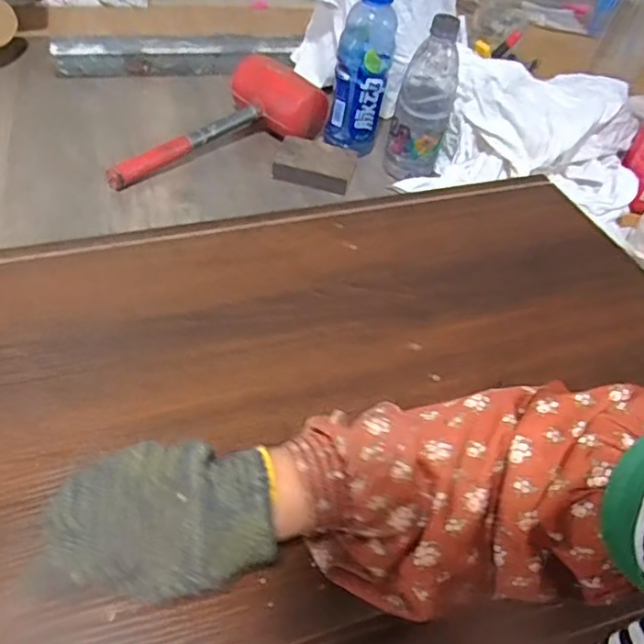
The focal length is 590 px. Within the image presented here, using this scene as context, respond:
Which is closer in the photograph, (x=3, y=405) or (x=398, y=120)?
(x=3, y=405)

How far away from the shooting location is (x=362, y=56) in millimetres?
732

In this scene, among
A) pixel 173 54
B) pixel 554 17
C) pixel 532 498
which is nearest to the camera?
pixel 532 498

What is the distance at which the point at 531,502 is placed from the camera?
1.039 ft

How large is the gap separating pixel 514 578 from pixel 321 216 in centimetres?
35.9

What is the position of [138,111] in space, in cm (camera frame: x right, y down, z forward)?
(-25.9, -29.5, 83.4)

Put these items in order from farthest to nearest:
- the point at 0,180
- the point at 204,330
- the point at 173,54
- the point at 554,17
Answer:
the point at 554,17 > the point at 173,54 > the point at 0,180 > the point at 204,330

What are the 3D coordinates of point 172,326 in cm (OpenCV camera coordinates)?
(-11.8, 0.4, 45.7)

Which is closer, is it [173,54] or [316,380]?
[316,380]

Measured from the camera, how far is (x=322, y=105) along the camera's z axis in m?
0.797

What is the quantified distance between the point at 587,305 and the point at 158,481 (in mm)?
410

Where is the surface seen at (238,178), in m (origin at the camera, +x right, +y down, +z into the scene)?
(-0.106, -0.177, 0.739)

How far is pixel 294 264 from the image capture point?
0.520 meters

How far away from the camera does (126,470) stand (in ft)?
0.970

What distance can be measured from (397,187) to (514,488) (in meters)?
0.505

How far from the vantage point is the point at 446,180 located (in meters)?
0.755

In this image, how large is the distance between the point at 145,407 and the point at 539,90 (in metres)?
0.620

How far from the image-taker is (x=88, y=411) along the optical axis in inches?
15.42

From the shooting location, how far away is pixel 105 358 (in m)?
0.422

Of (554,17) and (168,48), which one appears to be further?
(554,17)

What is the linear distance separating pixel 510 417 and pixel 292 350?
0.591ft

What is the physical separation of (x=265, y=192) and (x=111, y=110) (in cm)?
27.7

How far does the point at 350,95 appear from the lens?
2.442 ft
